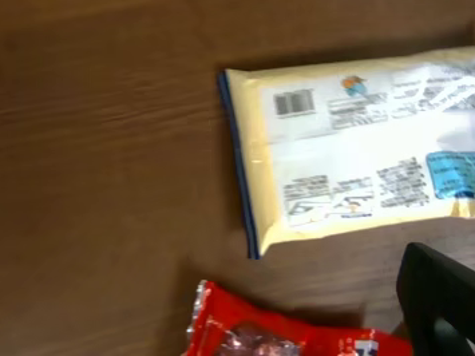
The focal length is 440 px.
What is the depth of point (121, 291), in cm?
32.9
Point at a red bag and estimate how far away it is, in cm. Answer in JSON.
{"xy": [236, 329], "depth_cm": 30.3}
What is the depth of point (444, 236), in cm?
33.6
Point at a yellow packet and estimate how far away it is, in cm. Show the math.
Position in the image: (388, 141)
Edges: (382, 60), (404, 221)
Size in the image = sqrt((404 - 382)^2 + (221 - 60)^2) = 162 px
True size ≈ 11.7 cm
Distance = focal length * true size / size in the image = 440 * 11.7 / 162 = 31.8 cm
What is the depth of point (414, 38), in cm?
34.0
